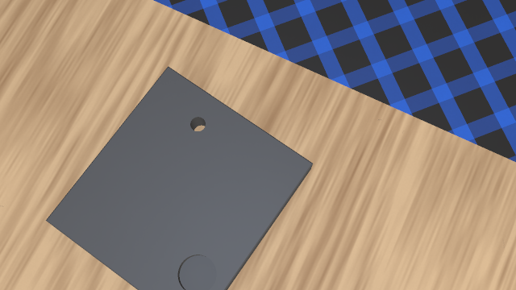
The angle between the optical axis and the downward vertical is 15 degrees.
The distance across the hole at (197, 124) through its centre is 7 millimetres.
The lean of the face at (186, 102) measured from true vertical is 90 degrees.
